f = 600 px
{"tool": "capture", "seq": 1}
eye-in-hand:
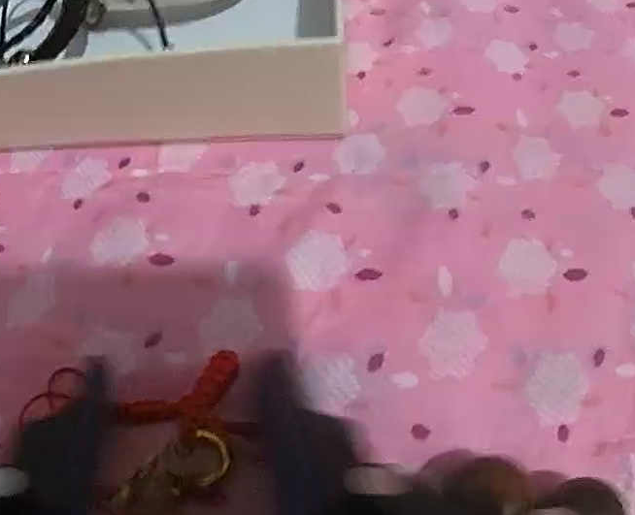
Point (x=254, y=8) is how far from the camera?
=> Its depth is about 214 millimetres.
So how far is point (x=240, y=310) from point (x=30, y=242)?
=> ~66 millimetres
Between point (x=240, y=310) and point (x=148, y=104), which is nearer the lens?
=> Going with point (x=240, y=310).
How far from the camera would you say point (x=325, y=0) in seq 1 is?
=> 204 millimetres or so.
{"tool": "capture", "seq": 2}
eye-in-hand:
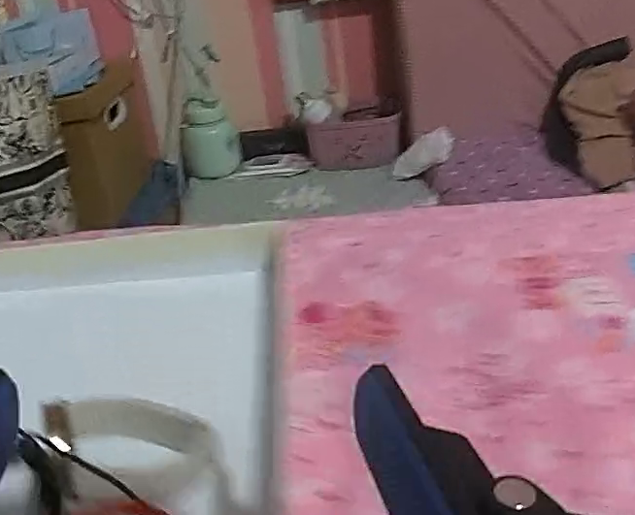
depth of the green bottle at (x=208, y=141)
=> 1192 millimetres.
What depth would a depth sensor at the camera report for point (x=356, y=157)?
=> The camera is 1180 millimetres from point (x=356, y=157).
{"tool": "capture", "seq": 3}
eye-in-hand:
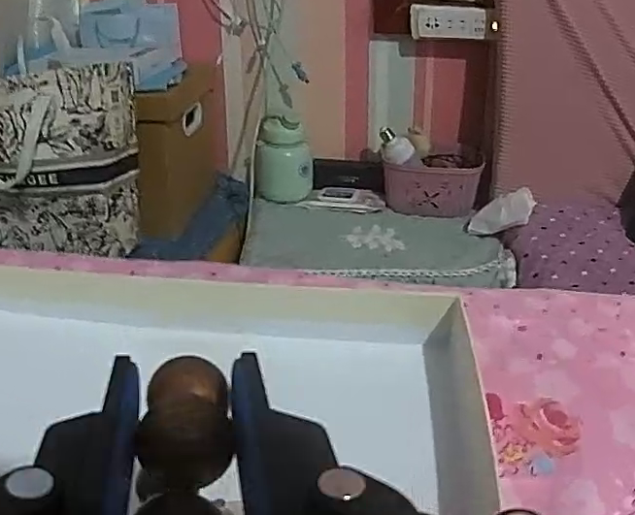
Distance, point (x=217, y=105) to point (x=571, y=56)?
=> Roughly 703 millimetres.
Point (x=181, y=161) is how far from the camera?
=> That's 1030 millimetres.
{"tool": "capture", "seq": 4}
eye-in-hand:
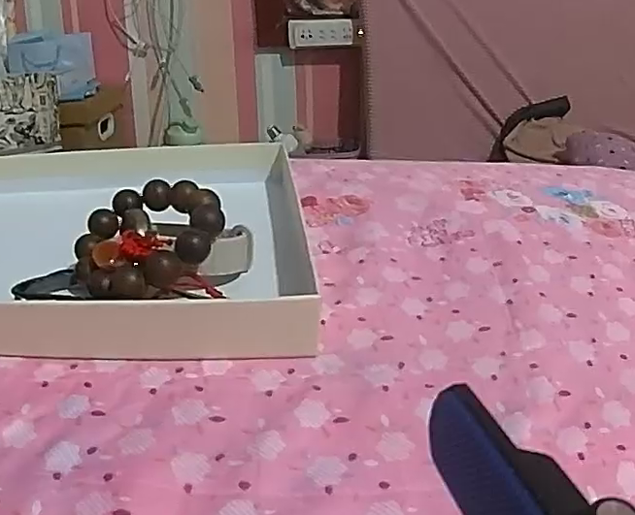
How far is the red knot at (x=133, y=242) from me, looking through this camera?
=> Looks like 306 millimetres.
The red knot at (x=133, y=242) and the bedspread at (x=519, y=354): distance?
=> It comes to 207 millimetres.
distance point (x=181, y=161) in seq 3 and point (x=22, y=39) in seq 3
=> Straight line: 361 millimetres.
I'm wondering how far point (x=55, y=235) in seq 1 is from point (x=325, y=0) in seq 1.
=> My estimate is 127 millimetres.
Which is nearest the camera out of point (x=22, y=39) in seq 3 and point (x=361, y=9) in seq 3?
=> Point (x=22, y=39) in seq 3 is closer to the camera.
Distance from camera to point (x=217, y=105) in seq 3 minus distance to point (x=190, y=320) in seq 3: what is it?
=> Around 844 millimetres deeper.
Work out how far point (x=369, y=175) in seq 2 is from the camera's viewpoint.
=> 1147 millimetres.
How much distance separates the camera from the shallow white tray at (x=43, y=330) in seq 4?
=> The shallow white tray at (x=43, y=330) in seq 4 sits about 266 millimetres away.
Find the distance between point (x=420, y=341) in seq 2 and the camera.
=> Estimated at 305 millimetres.
